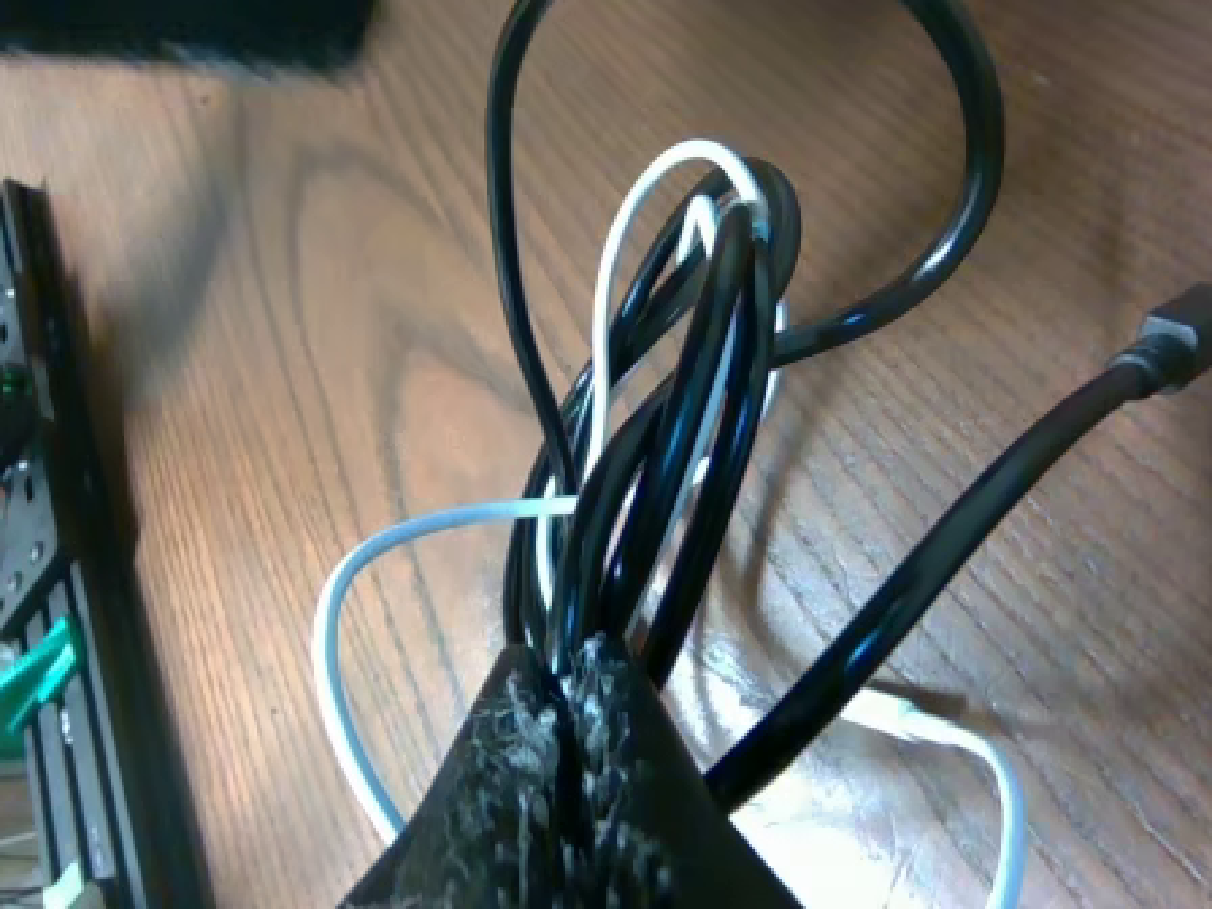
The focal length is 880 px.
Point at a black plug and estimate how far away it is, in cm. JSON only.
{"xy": [1191, 328], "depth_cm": 14.0}
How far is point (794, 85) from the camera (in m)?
0.219
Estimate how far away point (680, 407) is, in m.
0.108
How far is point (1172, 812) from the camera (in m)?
0.141
